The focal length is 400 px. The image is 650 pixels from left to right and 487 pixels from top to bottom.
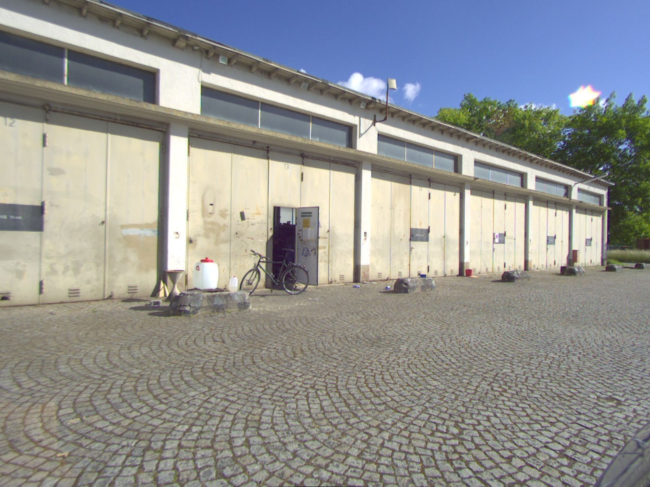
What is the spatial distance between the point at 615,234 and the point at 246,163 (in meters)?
30.8

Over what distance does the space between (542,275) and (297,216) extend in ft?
38.8

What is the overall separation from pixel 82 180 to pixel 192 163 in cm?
228

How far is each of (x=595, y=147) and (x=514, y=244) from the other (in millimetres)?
16372

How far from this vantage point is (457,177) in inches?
632

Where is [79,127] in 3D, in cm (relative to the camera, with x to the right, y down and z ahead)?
(-480, -218, 780)

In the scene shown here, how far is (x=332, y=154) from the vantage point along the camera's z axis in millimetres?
11909

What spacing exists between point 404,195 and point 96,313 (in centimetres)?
1030

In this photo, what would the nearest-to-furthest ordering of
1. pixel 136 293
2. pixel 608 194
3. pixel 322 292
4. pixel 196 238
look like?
pixel 136 293, pixel 196 238, pixel 322 292, pixel 608 194

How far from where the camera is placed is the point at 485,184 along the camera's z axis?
57.3 feet

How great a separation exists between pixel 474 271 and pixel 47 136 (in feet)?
50.4

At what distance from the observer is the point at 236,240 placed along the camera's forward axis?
10.0m

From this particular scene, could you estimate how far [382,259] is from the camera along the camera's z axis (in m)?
13.5

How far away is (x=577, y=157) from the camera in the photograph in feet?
99.4

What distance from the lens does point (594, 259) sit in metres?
26.7

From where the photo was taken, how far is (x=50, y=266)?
7521 millimetres

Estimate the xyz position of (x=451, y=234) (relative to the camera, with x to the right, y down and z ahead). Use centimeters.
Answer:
(502, -34, 1604)

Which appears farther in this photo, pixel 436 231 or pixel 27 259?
pixel 436 231

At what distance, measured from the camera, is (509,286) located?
1291 cm

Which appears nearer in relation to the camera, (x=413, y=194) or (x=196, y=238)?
(x=196, y=238)

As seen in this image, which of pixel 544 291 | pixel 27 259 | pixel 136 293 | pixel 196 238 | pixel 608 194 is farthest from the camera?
pixel 608 194

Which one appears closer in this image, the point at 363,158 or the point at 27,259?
the point at 27,259

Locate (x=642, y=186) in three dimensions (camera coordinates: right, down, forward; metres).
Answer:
(23.47, -4.07, 30.09)
